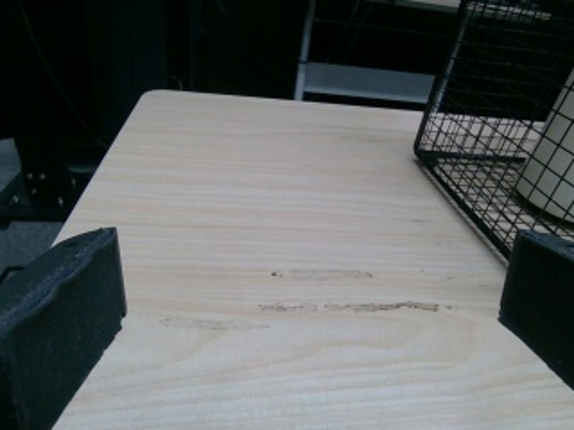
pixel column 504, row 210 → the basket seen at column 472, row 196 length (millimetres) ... 27
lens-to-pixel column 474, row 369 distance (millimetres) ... 180
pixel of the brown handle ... Can't see any brown handle
